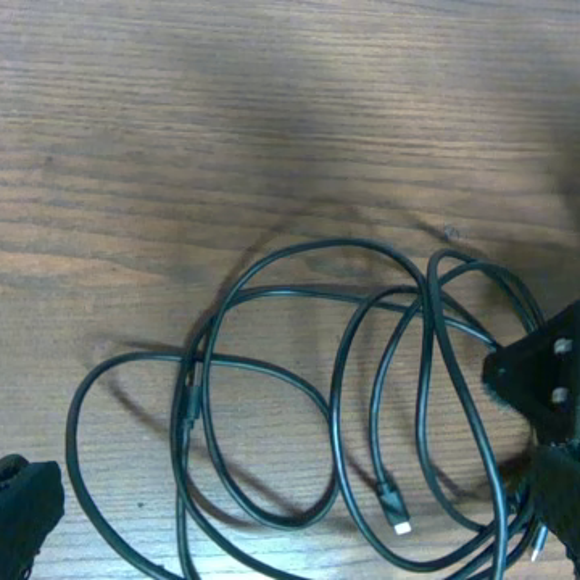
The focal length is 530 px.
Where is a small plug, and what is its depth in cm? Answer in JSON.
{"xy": [392, 501], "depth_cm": 28.0}
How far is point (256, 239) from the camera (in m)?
0.305
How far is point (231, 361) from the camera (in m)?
0.285
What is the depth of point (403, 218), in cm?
32.3
